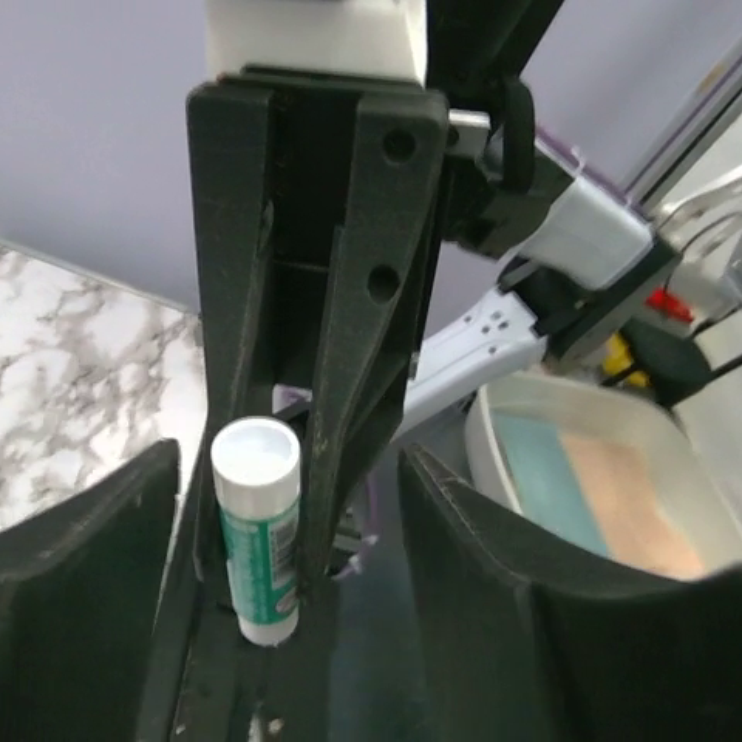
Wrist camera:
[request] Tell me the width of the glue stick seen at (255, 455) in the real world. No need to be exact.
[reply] Around 17 millimeters, I'd say.
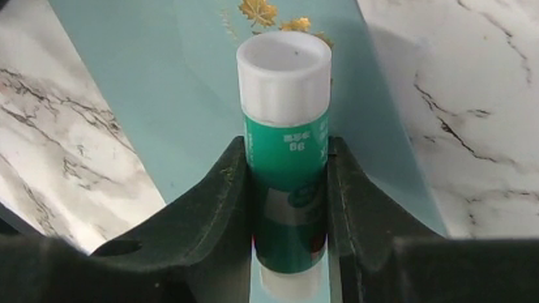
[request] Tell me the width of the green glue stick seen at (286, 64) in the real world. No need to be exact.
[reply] Around 17 millimeters, I'd say.
